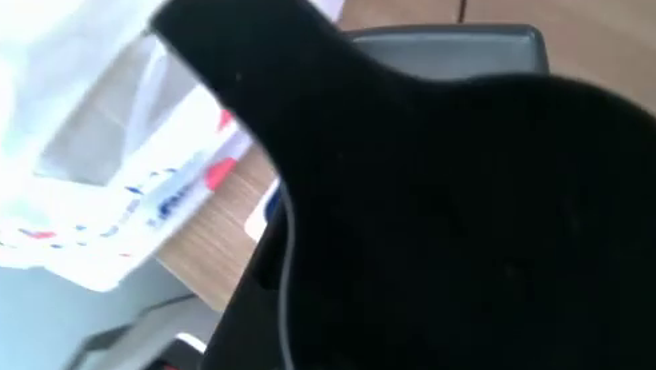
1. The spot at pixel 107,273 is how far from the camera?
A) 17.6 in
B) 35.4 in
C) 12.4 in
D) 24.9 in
C)
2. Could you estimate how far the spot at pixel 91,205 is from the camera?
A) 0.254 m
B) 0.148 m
A)
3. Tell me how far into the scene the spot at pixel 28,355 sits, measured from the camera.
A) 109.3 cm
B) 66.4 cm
A)
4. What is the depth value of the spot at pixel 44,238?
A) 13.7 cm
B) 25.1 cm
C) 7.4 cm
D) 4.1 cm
B)
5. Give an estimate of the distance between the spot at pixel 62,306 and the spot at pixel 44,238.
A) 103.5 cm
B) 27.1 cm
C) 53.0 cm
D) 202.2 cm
A)
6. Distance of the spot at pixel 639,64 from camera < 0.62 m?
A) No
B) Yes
B)
